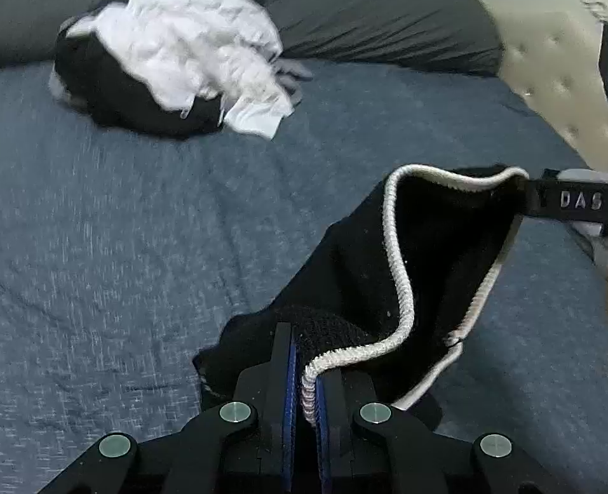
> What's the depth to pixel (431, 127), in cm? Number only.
80.0
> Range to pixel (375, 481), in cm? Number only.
6.5
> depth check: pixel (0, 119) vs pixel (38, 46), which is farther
pixel (38, 46)
